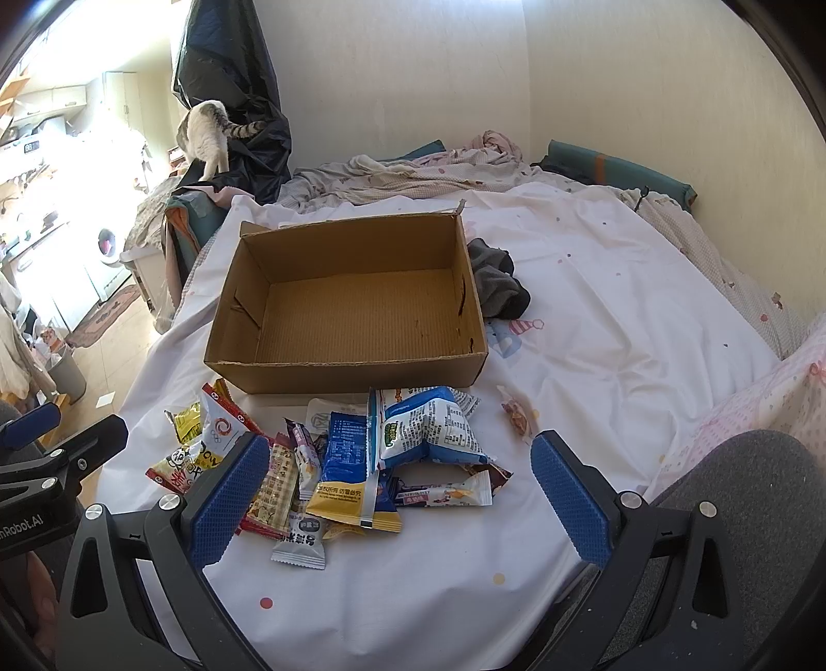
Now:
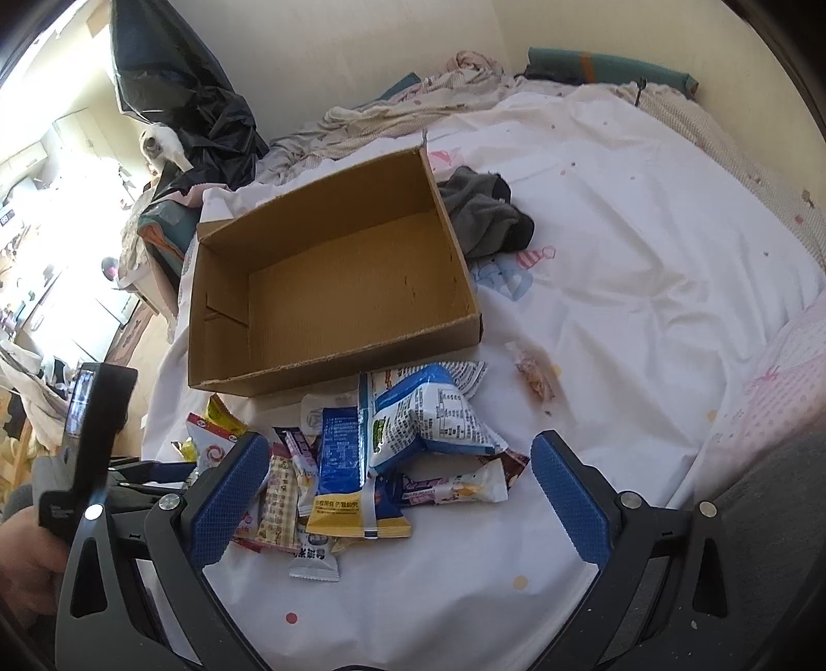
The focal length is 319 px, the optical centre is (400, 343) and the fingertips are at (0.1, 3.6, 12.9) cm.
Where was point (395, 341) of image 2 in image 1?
[417, 361]
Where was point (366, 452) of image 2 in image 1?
[375, 449]
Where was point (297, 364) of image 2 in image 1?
[323, 364]
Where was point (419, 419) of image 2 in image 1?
[430, 424]
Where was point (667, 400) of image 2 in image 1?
[625, 445]
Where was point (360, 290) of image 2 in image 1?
[374, 322]
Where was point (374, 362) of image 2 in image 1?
[384, 380]
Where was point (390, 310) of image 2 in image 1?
[398, 344]
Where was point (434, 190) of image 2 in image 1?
[464, 251]
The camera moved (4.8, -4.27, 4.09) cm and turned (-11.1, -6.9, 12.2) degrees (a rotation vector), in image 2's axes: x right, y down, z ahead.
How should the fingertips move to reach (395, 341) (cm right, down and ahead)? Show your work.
Match in image 1: (417, 361)
Lens distortion: small
Without the rotation = (417, 361) rotated by (11.1, 6.9, -12.2) degrees = (453, 291)
Parallax in x = 453 − 395 = 58 px
Pixels from centre = 453 − 400 = 53 px
Depth = (focal length × move right − pixels from centre × move ahead) ÷ parallax = (319 × 4.8 − 53 × 4.09) ÷ 58 = (1531.2 − 216.77) ÷ 58 = 1314.43 ÷ 58 = 22.7 cm
Right of the camera = (x − centre x) × depth ÷ focal length = (395 − 400) × 22.7 ÷ 319 = -0.4 cm
Down from the camera = (y − centre y) × depth ÷ focal length = (341 − 343) × 22.7 ÷ 319 = -0.1 cm
Offset = (right, down, depth) − fingertips = (-0.4, -0.1, 22.7) − (0.1, 3.6, 12.9) = (-0.5, -3.7, 9.8) cm
Between the fingers? no
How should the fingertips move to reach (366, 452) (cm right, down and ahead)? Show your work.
Match in image 1: (375, 449)
Lens distortion: small
Without the rotation = (375, 449) rotated by (11.1, 6.9, -12.2) degrees = (429, 383)
Parallax in y = 383 − 452 = -69 px
Pixels from centre = 383 − 343 = 40 px
Depth = (focal length × move down − pixels from centre × move ahead) ÷ parallax = (319 × (-4.27) − 40 × 4.09) ÷ (-69) = (-1362.13 − 163.6) ÷ (-69) = -1525.73 ÷ (-69) = 22.1 cm
Right of the camera ≈ -2.4 cm
Down from the camera ≈ 7.9 cm
Offset = (right, down, depth) − fingertips = (-2.4, 7.9, 22.1) − (0.1, 3.6, 12.9) = (-2.5, 4.3, 9.2) cm
Between the fingers? no
